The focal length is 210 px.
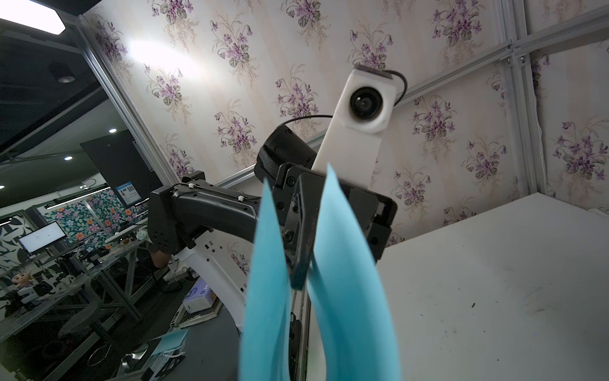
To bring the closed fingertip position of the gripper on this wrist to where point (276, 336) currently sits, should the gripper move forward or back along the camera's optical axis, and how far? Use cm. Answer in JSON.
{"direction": "back", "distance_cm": 2.5}

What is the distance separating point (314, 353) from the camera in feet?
0.217

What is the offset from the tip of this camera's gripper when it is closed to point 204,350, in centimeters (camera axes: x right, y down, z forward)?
(-30.6, 39.9, 54.3)

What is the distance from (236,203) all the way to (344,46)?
50.8 cm

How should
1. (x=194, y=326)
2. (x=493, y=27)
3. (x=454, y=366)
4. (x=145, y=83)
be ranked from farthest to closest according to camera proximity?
1. (x=194, y=326)
2. (x=145, y=83)
3. (x=493, y=27)
4. (x=454, y=366)

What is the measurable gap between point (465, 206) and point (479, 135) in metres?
0.208

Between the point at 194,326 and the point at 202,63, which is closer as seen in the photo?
the point at 202,63

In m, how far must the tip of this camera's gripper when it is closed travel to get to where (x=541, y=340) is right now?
0.475

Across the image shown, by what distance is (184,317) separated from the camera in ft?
2.609

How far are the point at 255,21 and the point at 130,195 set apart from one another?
0.658 m

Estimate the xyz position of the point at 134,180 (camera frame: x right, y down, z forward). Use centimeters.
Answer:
(-59.1, -2.6, 72.8)

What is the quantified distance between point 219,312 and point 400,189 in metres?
0.747

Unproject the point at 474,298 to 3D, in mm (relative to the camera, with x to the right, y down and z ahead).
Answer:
(342, 209, 436)

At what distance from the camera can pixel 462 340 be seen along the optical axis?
15.06 inches

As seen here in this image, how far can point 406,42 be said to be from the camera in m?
0.567

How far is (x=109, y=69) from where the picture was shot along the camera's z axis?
1.997 feet

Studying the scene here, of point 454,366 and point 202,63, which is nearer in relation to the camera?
point 454,366

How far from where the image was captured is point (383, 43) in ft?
1.876

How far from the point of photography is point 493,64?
0.565 m

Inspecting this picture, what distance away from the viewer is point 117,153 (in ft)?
2.313

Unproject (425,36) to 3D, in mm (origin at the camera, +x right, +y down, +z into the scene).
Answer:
(311, -374, 560)

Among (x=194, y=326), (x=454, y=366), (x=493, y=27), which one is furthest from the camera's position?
(x=194, y=326)

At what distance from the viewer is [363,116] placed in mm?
160

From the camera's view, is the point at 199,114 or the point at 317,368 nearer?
the point at 317,368

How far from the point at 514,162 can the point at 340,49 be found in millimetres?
597

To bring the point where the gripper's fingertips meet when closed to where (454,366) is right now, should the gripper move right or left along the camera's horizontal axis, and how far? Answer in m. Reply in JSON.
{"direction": "right", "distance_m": 0.246}

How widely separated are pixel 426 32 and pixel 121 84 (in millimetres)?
867
